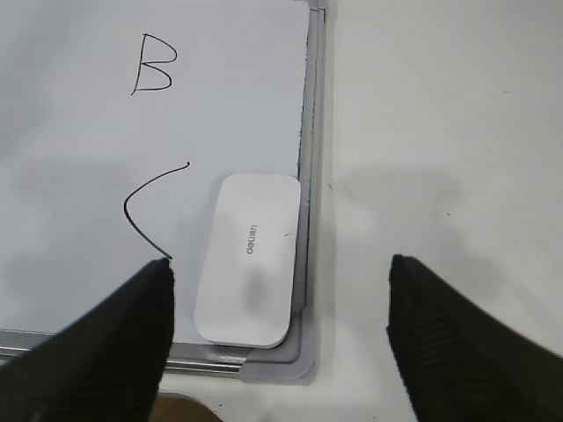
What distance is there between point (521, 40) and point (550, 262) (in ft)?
0.876

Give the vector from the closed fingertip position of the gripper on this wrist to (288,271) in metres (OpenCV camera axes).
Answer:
(0.005, 0.024, 0.158)

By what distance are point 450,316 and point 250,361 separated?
8.22 inches

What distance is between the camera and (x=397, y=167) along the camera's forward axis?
37.5 cm

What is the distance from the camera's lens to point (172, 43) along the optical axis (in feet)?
1.556

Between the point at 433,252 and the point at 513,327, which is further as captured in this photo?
the point at 433,252

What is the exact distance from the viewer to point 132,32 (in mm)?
489

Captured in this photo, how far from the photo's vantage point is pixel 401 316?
0.108 m

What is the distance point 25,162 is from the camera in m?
0.384

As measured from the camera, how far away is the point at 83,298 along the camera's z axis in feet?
1.008

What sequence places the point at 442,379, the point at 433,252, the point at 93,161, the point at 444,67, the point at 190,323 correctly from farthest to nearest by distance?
the point at 444,67, the point at 93,161, the point at 433,252, the point at 190,323, the point at 442,379

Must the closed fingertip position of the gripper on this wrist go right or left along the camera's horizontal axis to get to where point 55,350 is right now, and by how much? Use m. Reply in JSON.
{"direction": "left", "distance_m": 0.039}

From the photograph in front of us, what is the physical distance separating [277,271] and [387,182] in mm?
140

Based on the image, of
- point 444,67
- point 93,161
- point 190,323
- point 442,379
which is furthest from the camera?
point 444,67

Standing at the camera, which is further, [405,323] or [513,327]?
[513,327]

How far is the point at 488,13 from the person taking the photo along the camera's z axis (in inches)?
19.52

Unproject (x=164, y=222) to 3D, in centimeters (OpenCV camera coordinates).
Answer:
(-9.4, 2.2, 34.1)

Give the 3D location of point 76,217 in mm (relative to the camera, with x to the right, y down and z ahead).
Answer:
(-166, 18, 348)

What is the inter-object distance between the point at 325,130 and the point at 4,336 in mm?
294

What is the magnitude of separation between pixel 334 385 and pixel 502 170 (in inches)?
9.00

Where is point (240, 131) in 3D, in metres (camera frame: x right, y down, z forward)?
(-0.039, -0.058, 0.395)

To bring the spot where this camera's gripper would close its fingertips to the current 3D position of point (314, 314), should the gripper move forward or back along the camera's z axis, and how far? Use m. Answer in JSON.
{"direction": "forward", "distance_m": 0.167}

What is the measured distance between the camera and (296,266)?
12.21 inches

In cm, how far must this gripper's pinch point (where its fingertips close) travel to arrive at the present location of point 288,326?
15.6

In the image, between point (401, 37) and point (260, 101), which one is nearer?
point (260, 101)

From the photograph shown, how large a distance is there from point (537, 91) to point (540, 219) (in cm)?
15.1

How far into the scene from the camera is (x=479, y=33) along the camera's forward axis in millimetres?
476
